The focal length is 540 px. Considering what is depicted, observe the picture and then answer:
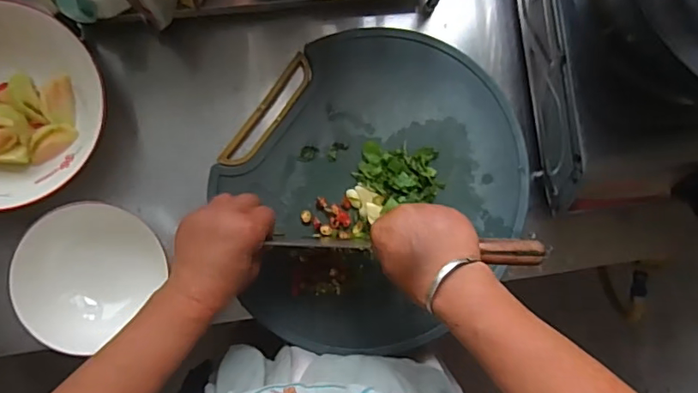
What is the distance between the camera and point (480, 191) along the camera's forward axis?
1.966 feet

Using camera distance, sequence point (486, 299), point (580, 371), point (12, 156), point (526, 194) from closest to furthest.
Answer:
1. point (580, 371)
2. point (486, 299)
3. point (12, 156)
4. point (526, 194)

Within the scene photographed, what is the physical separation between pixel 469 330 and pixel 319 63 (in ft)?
1.104

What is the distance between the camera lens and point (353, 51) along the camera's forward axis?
58.8cm

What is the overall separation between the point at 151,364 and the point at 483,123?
16.43 inches

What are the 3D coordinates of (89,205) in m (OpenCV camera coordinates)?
(-0.260, 0.009, 0.537)

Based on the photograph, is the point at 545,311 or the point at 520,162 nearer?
the point at 520,162

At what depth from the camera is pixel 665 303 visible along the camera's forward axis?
1.428 metres

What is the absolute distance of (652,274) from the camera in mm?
1394

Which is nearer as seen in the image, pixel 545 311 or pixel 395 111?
pixel 395 111

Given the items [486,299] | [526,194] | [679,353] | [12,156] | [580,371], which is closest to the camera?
[580,371]

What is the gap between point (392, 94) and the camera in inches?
23.56

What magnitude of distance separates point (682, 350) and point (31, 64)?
1630 millimetres

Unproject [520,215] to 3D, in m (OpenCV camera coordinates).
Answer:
(0.194, 0.022, 0.607)

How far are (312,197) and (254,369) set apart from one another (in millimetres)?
188

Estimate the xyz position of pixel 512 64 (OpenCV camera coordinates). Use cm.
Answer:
(19.8, -15.9, 65.0)

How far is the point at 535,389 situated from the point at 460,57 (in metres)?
0.370

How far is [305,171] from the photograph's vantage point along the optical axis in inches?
23.31

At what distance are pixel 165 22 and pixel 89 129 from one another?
0.442 ft

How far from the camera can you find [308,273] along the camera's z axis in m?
0.579

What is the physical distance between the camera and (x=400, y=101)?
599 millimetres

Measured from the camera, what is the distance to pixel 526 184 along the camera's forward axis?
0.610 m

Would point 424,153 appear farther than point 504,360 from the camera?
Yes
